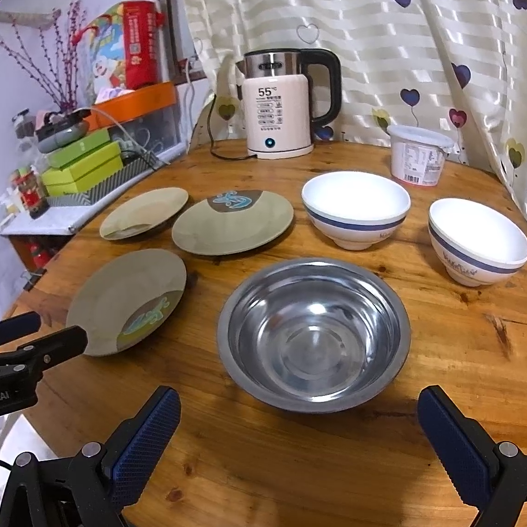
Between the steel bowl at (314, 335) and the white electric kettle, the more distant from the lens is the white electric kettle.
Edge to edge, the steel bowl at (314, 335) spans 0.128m.
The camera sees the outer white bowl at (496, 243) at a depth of 0.248m.
